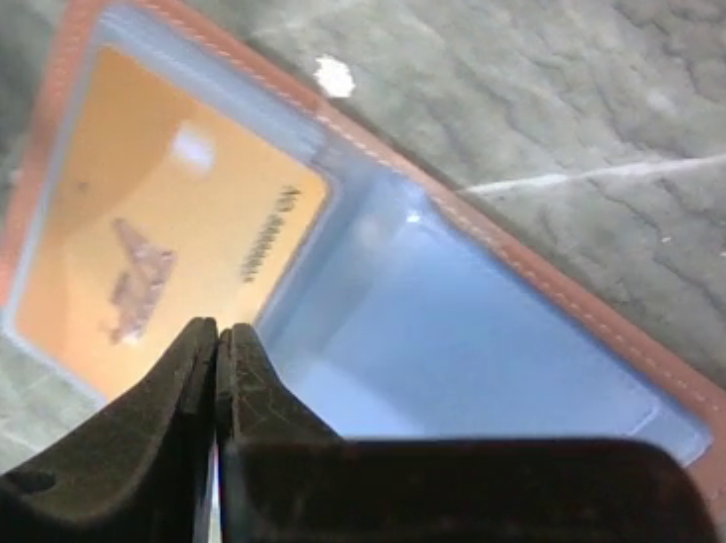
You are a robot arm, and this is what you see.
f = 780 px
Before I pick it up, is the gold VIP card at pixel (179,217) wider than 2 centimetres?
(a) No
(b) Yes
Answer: (b)
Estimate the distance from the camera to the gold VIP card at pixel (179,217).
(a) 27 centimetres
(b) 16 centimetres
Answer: (b)
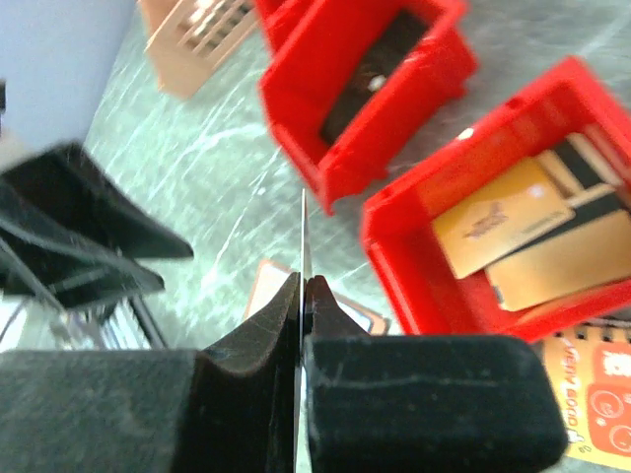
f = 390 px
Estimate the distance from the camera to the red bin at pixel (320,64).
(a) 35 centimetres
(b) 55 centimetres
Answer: (a)
